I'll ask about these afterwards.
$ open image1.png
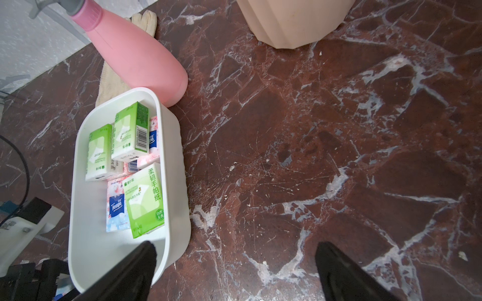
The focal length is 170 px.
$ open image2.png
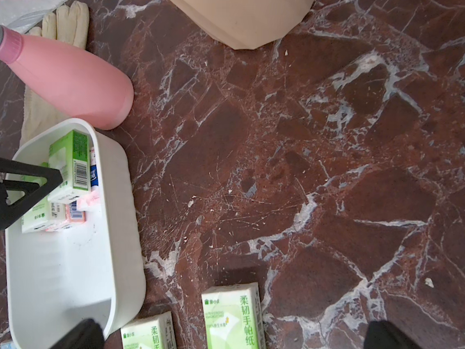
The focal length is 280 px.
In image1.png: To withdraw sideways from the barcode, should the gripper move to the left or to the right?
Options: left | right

right

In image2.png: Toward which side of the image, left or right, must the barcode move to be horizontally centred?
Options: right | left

right

